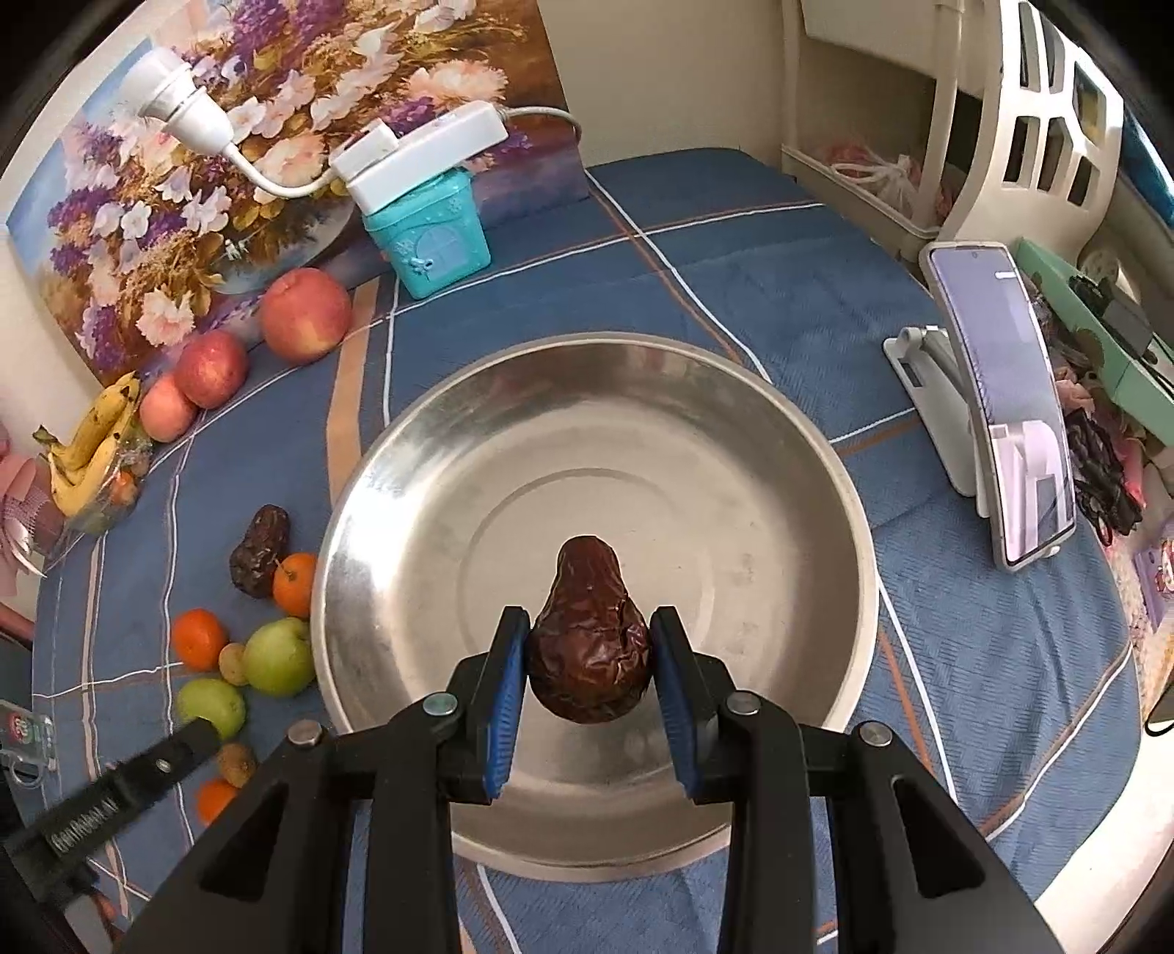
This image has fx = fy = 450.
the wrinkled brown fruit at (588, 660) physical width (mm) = 28
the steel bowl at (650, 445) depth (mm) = 211
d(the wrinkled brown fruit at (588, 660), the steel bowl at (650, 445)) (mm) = 134
